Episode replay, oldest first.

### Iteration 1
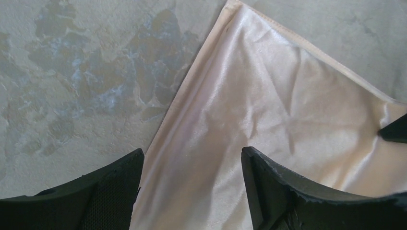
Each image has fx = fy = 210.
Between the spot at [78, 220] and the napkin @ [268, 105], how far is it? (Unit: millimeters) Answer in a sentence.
The segment joining the napkin @ [268, 105] and the spot at [78, 220] has a length of 166 millimeters.
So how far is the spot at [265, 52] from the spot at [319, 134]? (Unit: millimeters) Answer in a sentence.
The real-world distance between the spot at [265, 52] and the spot at [319, 134] is approximately 96 millimeters.
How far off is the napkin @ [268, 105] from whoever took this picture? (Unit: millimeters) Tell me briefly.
The camera depth at the napkin @ [268, 105] is 193 millimeters.

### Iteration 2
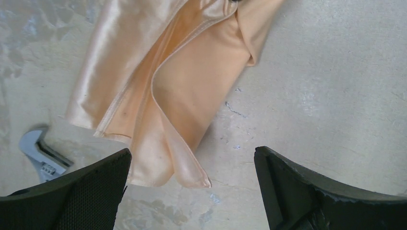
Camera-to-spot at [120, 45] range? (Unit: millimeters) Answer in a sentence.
In this image, the depth of the spot at [120, 45] is roughly 218 millimeters.
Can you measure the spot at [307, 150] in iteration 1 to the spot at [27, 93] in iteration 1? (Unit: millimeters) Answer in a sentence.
The estimated distance from the spot at [27, 93] in iteration 1 to the spot at [307, 150] in iteration 1 is 245 millimeters.

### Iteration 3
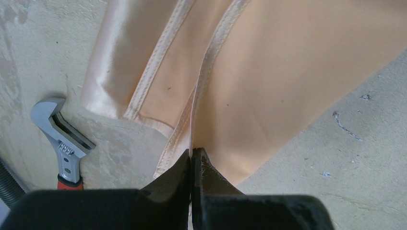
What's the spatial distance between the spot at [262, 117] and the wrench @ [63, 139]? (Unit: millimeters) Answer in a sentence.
The 3D distance between the spot at [262, 117] and the wrench @ [63, 139] comes to 199 millimeters.
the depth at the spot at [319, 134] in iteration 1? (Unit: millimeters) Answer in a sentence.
By my estimate, the spot at [319, 134] in iteration 1 is 202 millimeters from the camera.
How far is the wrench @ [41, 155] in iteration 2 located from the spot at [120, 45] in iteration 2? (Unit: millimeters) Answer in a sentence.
The vector from the wrench @ [41, 155] in iteration 2 to the spot at [120, 45] in iteration 2 has a length of 185 millimeters.
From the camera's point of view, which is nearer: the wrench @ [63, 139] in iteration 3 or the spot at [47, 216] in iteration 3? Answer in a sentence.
Measured from the camera, the closer of the wrench @ [63, 139] in iteration 3 and the spot at [47, 216] in iteration 3 is the spot at [47, 216] in iteration 3.
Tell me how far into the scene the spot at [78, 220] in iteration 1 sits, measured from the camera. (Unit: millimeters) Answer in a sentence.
The spot at [78, 220] in iteration 1 lies at roughly 72 millimeters from the camera.
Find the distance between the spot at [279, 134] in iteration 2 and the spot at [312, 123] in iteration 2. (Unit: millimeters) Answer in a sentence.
From the spot at [279, 134] in iteration 2 to the spot at [312, 123] in iteration 2 it is 39 millimeters.
